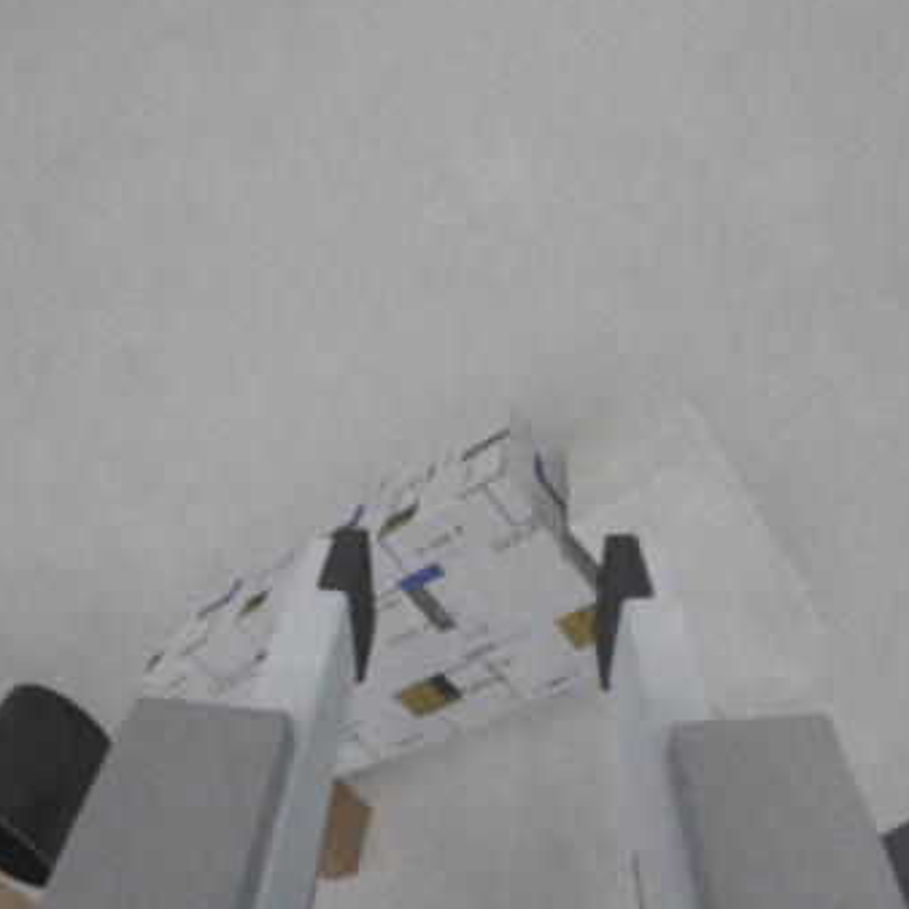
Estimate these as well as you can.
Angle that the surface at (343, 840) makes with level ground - 90°
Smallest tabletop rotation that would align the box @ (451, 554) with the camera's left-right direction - 36°
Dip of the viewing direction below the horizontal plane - 63°
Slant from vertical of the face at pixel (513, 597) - 90°
